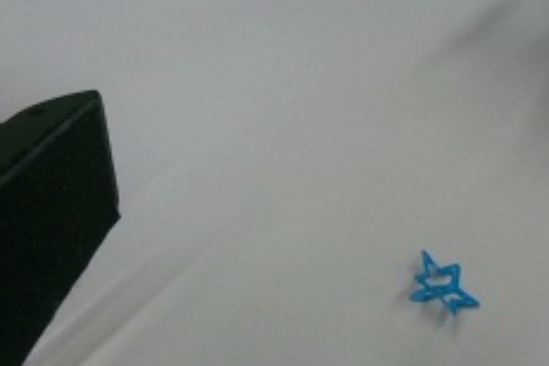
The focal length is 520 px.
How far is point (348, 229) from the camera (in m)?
0.24
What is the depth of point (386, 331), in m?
0.21
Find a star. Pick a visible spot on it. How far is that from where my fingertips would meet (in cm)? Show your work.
Where the fingertips would meet: pixel (348, 111), depth ≈ 10.8 cm
Star: pixel (440, 284), depth ≈ 22.2 cm
Ahead = object depth − fingertip depth = 22.2 − 10.8 = 11.4 cm
Right of the fingertips ≈ 4.5 cm
Down from the fingertips ≈ 7.0 cm
Straight-line distance = √(ahead² + right² + down²) = √(11.4² + 4.5² + 7.0²) = 14.1 cm
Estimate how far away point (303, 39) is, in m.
0.37
